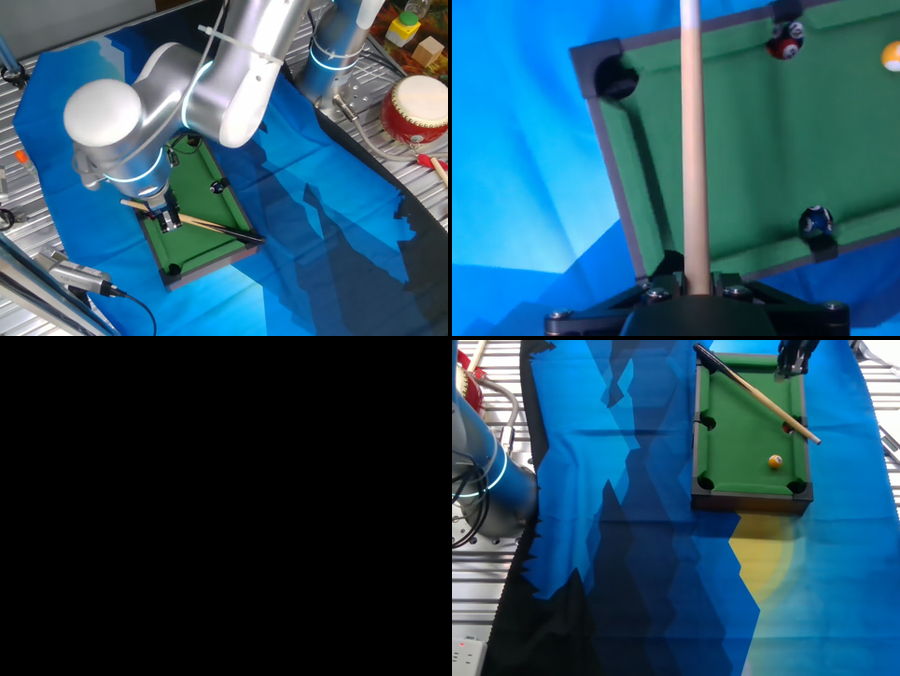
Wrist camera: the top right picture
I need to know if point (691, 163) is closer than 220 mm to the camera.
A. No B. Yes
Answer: B
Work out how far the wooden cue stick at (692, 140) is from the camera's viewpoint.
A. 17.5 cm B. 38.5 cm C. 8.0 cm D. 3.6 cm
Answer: A
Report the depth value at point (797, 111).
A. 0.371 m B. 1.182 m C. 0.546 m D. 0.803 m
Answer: A
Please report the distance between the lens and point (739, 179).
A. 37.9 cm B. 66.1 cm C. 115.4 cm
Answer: A
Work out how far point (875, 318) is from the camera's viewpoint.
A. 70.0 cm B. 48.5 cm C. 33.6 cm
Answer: B
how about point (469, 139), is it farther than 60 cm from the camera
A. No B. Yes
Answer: A
